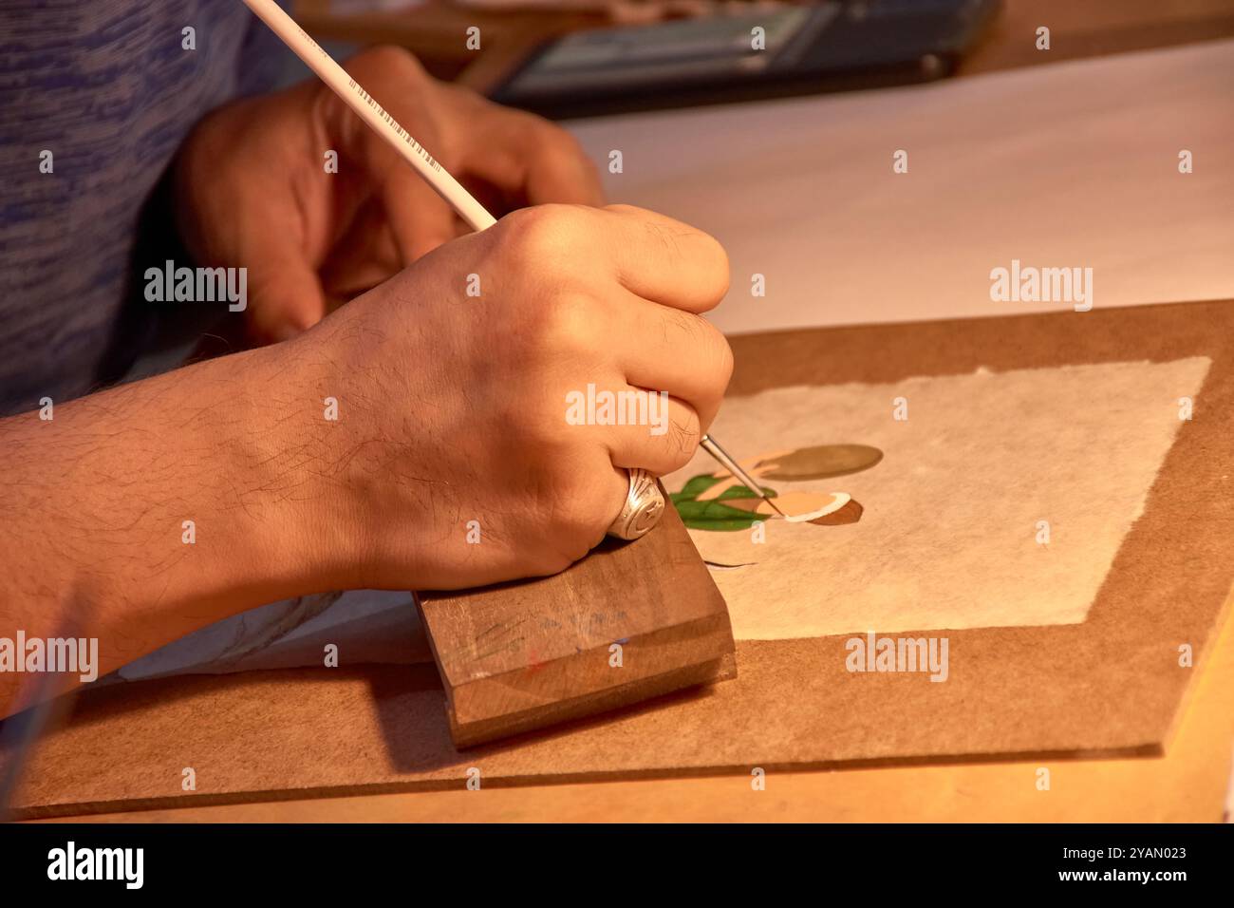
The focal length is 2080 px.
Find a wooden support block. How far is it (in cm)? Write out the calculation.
Position in the image: (579, 636)
Edge pixels: (443, 676), (719, 596)
Span in pixels = √((719 − 443)² + (676 − 596)²) = 287 px
Real span ≈ 7.0 cm
Depth = focal length × real span / span in pixels = 2080 × 7.0 / 287 = 50.7 cm
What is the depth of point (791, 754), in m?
0.48
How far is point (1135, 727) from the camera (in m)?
0.47
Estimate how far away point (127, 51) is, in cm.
65.1
